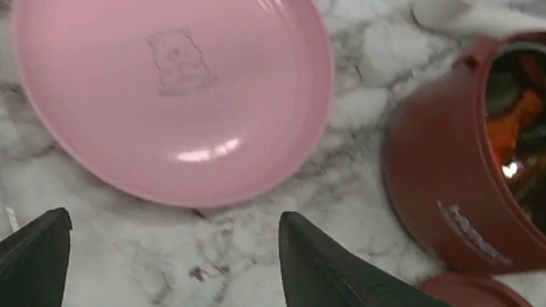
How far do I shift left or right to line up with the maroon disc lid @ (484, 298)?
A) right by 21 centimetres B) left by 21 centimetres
A
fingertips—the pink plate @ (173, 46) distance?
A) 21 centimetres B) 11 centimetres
A
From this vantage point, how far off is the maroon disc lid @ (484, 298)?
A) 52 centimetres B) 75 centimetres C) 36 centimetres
C
